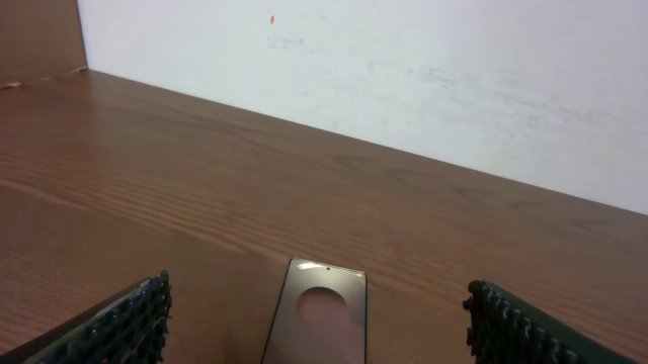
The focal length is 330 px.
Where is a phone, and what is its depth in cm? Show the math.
Pixel: (318, 330)
Opposite edges: (275, 311), (365, 313)
Size in the image = √((365 - 275)² + (313 - 311)²) = 90 px
Actual size ≈ 8.0 cm
Distance = focal length × actual size / size in the image = 330 × 8.0 / 90 = 29.3 cm
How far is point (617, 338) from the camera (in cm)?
33.2
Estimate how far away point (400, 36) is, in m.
0.521
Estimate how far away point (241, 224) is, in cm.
35.3
